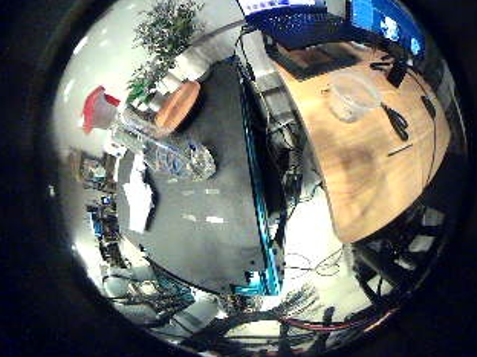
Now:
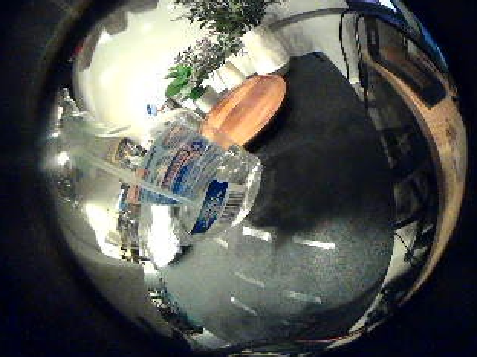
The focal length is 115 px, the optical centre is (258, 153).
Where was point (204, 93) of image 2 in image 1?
[153, 97]
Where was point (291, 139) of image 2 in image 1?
[202, 118]
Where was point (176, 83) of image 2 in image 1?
[133, 92]
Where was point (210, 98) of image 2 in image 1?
[158, 99]
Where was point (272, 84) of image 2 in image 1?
[194, 88]
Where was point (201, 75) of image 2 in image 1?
[150, 85]
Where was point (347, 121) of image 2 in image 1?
[228, 103]
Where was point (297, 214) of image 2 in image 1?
hidden
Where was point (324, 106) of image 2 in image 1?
[220, 97]
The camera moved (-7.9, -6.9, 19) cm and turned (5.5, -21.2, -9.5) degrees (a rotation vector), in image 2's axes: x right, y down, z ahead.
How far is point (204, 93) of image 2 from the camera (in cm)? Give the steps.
In image 1: (153, 97)
Lens distortion: too large to triangulate
Depth ≈ 34.2 cm
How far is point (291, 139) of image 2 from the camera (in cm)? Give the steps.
In image 1: (202, 118)
Lens distortion: too large to triangulate
Depth ≈ 18.2 cm
